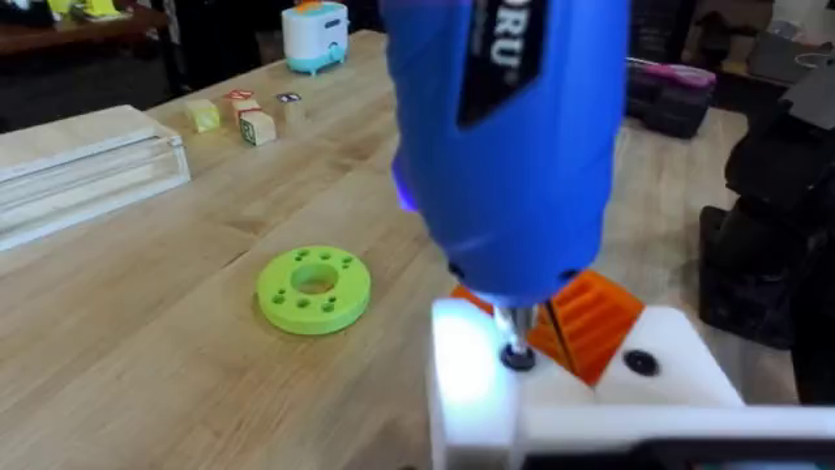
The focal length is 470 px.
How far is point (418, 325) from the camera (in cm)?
37.5
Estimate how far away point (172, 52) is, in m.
2.463
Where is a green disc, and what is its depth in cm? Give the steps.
Location: (315, 281)
Edges: (257, 290), (369, 290)
Span in pixels = 369 - 257 = 112 px
Actual span ≈ 8.6 cm
Distance from the camera = focal length × actual span / span in pixels = 470 × 8.6 / 112 = 36.1 cm
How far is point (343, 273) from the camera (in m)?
0.388
